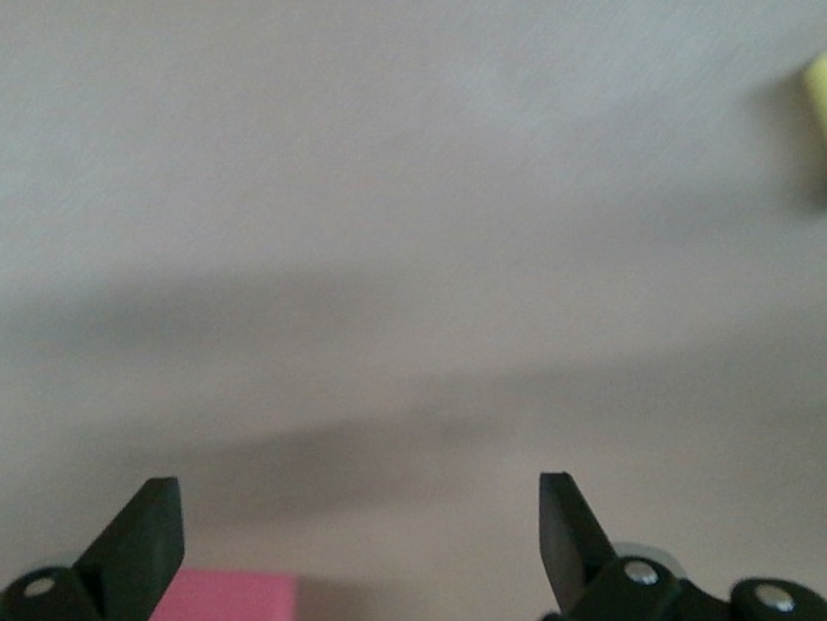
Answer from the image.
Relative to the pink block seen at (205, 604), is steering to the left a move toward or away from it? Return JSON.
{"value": "toward"}
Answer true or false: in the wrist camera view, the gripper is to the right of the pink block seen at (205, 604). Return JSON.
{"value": "true"}
